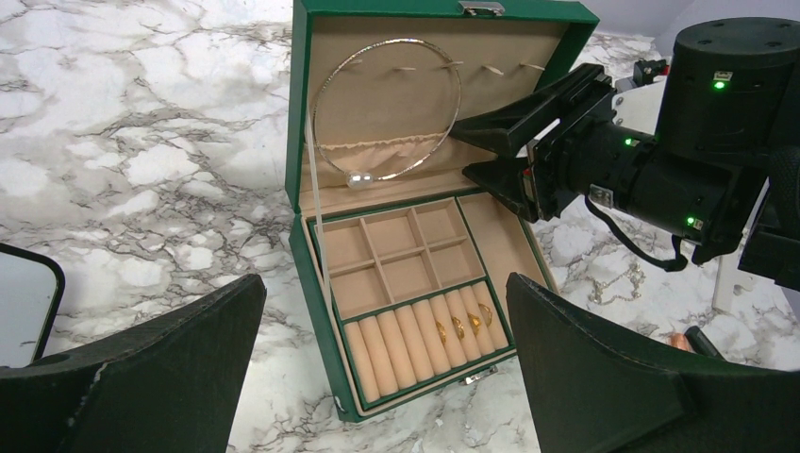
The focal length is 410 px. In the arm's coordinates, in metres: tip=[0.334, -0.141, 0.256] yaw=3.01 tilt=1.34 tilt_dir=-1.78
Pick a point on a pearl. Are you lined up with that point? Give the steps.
Pearl: pixel (359, 179)
Spot straight below the gripper: (301, 367)
Error right in the picture ≈ 0.023 m
Error up in the picture ≈ 0.139 m
Picture right, in the arm's axes = (cos(yaw), sin(yaw)) = (cos(3.01), sin(3.01)) = (-0.991, 0.131)
Picture up, in the arm's axes = (-sin(yaw), cos(yaw)) = (-0.131, -0.991)
Move = error right · picture right + error up · picture up = 0.023 · (-0.991, 0.131) + 0.139 · (-0.131, -0.991) = (-0.041, -0.135) m
New position = tip + move = (0.334, -0.141) + (-0.041, -0.135) = (0.293, -0.276) m
Distance to move = √((-0.041)² + (-0.135)²) = 0.141 m
Lined up (within 0.02 m)? 0.141 ≥ 0.02, so no
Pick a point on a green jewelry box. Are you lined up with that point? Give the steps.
Green jewelry box: pixel (424, 247)
Spot straight below the gripper: (301, 367)
Error right in the picture ≈ 0.093 m
Error up in the picture ≈ 0.102 m
Picture right, in the arm's axes = (cos(yaw), sin(yaw)) = (cos(3.01), sin(3.01)) = (-0.991, 0.131)
Picture up, in the arm's axes = (-sin(yaw), cos(yaw)) = (-0.131, -0.991)
Move = error right · picture right + error up · picture up = 0.093 · (-0.991, 0.131) + 0.102 · (-0.131, -0.991) = (-0.106, -0.089) m
New position = tip + move = (0.334, -0.141) + (-0.106, -0.089) = (0.228, -0.230) m
Distance to move = √((-0.106)² + (-0.089)²) = 0.138 m
Lined up (within 0.02 m)? 0.138 ≥ 0.02, so no
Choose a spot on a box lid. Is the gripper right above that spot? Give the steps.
Box lid: pixel (387, 106)
Spot straight below the gripper: (301, 367)
Error right in the picture ≈ 0.029 m
Error up in the picture ≈ 0.173 m
Picture right, in the arm's axes = (cos(yaw), sin(yaw)) = (cos(3.01), sin(3.01)) = (-0.991, 0.131)
Picture up, in the arm's axes = (-sin(yaw), cos(yaw)) = (-0.131, -0.991)
Move = error right · picture right + error up · picture up = 0.029 · (-0.991, 0.131) + 0.173 · (-0.131, -0.991) = (-0.051, -0.168) m
New position = tip + move = (0.334, -0.141) + (-0.051, -0.168) = (0.283, -0.309) m
Distance to move = √((-0.051)² + (-0.168)²) = 0.176 m
Lined up (within 0.02 m)? 0.176 ≥ 0.02, so no
